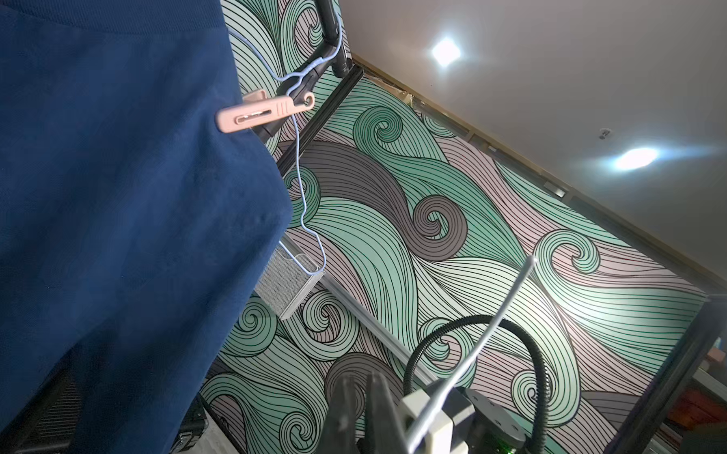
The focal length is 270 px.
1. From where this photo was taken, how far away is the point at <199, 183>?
179 millimeters
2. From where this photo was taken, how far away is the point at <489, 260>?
719 millimeters
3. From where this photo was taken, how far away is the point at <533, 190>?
743 millimeters
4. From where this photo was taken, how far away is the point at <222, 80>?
171 millimeters
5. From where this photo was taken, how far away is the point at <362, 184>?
810 millimeters
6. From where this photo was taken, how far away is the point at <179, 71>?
163 millimeters
